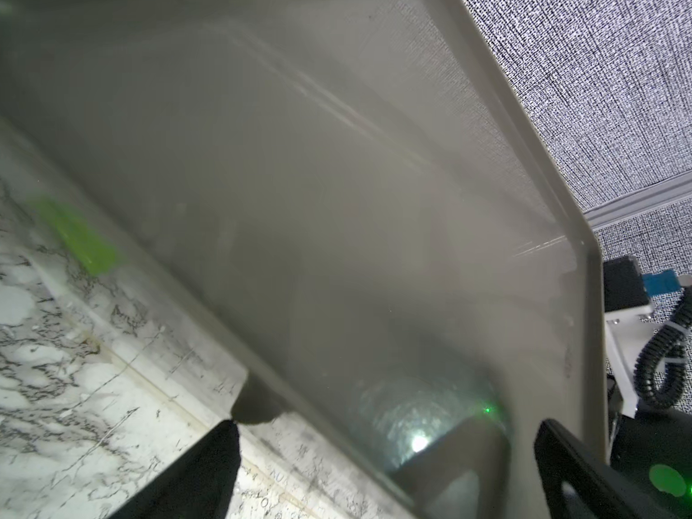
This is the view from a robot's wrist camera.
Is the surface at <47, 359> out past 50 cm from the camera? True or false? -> False.
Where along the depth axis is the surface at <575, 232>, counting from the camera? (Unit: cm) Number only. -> 14.6
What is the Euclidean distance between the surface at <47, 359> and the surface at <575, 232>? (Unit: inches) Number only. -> 11.9
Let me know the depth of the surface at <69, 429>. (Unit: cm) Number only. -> 19.2
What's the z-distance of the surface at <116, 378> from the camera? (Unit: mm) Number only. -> 208
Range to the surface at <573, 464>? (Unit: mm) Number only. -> 70
